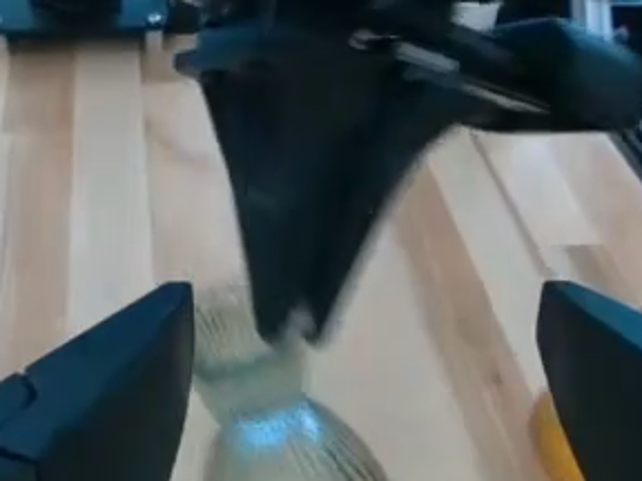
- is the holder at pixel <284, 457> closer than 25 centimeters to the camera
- No.
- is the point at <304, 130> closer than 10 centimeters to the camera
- No.
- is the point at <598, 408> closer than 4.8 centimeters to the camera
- No.
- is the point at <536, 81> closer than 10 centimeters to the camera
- No.
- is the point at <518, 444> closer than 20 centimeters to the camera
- No.
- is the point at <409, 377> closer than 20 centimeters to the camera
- No.
